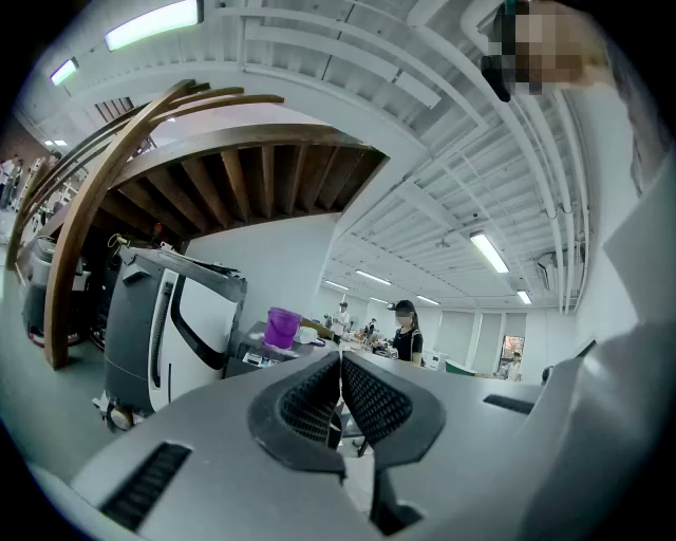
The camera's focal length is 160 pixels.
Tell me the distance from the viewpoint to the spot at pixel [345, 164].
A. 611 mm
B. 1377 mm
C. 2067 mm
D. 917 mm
B
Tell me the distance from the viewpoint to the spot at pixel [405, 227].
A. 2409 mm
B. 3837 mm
A
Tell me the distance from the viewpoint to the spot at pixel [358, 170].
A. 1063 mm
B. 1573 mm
B
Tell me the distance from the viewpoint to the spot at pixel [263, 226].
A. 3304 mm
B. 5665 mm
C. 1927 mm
C
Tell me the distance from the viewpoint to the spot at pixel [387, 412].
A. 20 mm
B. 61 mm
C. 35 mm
B
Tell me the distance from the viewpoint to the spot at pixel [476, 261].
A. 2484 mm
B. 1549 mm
A
